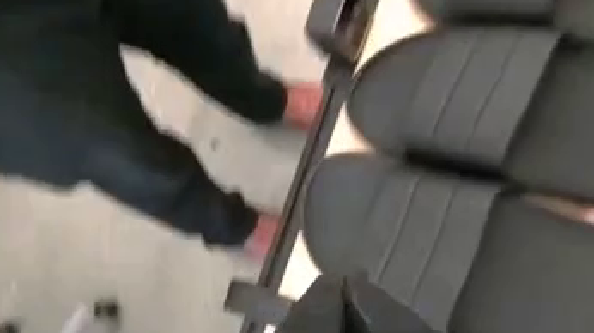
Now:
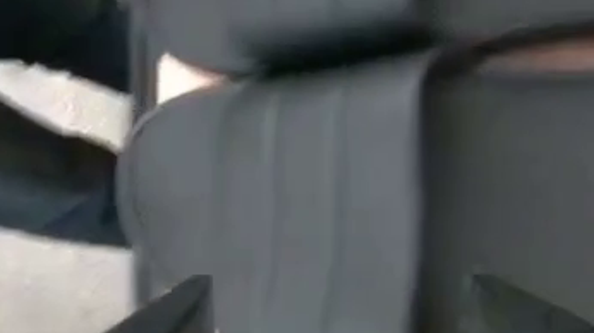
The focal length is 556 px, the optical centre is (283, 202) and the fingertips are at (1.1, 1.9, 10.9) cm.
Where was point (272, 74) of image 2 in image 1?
[410, 160]
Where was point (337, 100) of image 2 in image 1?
[451, 190]
